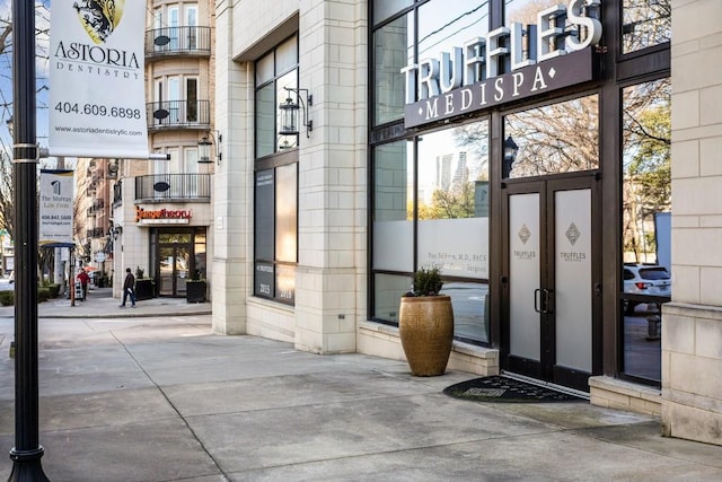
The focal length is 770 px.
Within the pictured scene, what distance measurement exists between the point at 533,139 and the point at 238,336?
9997 millimetres

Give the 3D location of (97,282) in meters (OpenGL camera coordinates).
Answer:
(-19.62, -3.11, -57.22)

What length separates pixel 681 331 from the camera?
6781 millimetres

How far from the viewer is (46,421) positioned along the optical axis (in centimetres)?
789

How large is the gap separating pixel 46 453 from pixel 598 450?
4675mm

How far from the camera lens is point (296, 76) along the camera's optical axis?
51.9 ft

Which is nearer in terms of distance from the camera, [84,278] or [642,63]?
[642,63]

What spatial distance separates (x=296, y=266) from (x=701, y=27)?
990cm

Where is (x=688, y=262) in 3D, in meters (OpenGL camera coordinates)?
(2.91, -0.19, -6.81)

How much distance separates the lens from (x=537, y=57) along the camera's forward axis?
9.14 metres

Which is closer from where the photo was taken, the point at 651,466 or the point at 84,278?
the point at 651,466

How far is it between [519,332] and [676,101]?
12.7 feet

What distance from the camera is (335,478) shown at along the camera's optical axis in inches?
230

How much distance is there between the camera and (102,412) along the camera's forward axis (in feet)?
27.3

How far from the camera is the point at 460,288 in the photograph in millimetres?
11031

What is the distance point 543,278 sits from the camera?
9359 millimetres

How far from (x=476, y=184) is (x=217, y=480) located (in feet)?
20.4

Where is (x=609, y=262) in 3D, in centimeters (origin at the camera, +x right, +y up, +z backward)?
(268, -23, -829)

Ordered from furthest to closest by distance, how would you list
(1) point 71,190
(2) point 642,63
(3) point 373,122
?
(1) point 71,190 > (3) point 373,122 > (2) point 642,63

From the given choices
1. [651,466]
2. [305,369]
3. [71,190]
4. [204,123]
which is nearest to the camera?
[651,466]

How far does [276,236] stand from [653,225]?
33.0 ft

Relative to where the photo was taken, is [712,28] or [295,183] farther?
[295,183]

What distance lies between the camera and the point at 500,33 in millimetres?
9750
